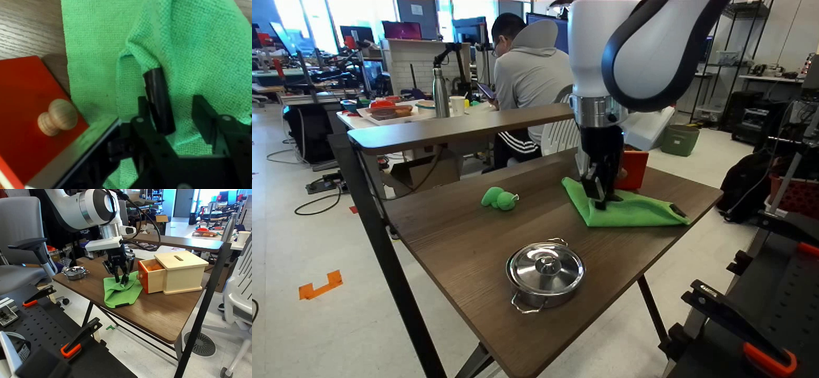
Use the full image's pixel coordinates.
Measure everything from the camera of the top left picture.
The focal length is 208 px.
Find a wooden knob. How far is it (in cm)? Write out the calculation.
Location: (62, 115)
Endpoints: (48, 106), (66, 130)
Apparent size = sqrt((66 - 48)^2 + (130 - 106)^2) = 30 px
Actual size ≈ 2.1 cm
Depth = focal length * actual size / apparent size = 208 * 2.1 / 30 = 14.6 cm
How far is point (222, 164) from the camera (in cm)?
9.1
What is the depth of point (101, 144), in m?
0.102
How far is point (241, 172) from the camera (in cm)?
7.6
